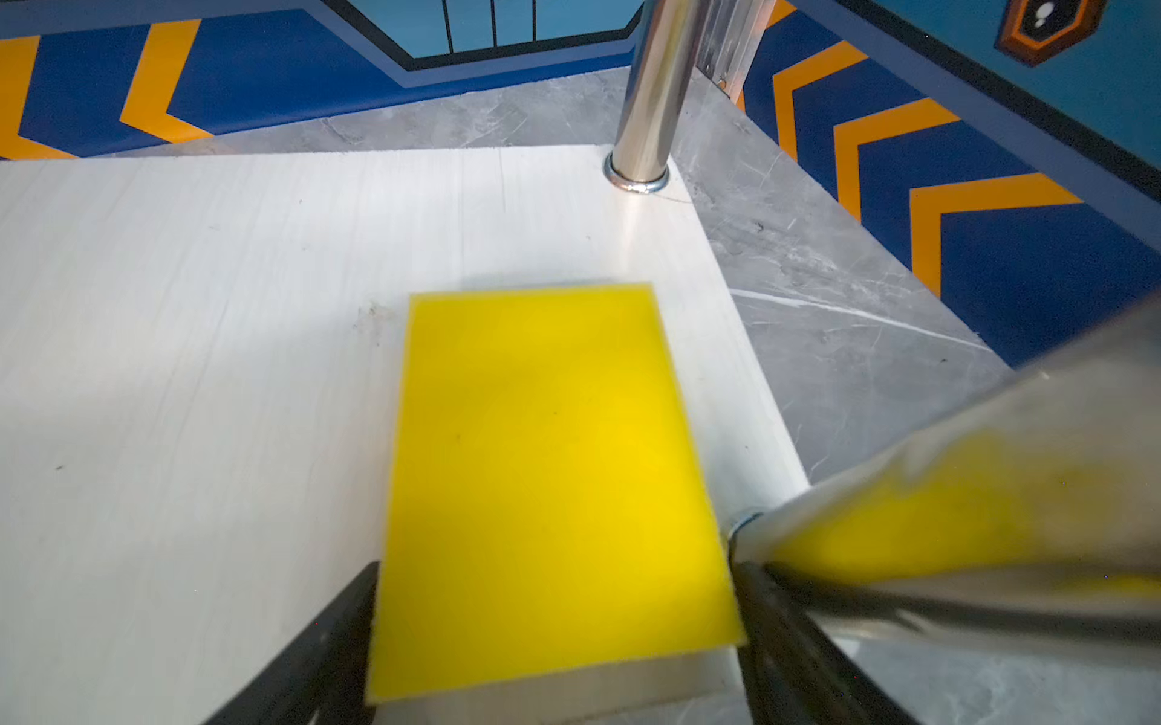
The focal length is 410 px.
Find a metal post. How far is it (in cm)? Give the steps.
Position in the image: (635, 167)
Opposite edges: (628, 86), (683, 98)
Size in pixels = √((683 − 628)² + (98 − 86)²) = 56 px
Physical size ≈ 2.2 cm
Distance = focal length × physical size ÷ size in pixels = 410 × 2.2 ÷ 56 = 16.1 cm
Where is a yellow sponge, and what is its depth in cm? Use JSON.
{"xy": [554, 560], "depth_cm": 8.3}
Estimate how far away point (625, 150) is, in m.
0.176
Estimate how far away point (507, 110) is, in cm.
32.3
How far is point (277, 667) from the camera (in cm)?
6.5
